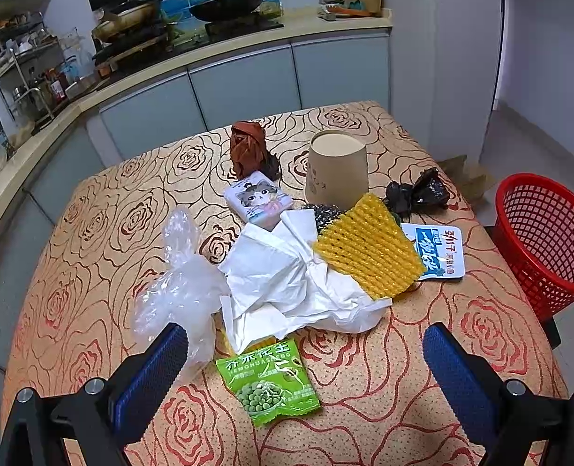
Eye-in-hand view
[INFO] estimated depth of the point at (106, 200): 434mm.
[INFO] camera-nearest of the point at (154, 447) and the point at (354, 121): The point at (154, 447).
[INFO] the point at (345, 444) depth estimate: 160mm.
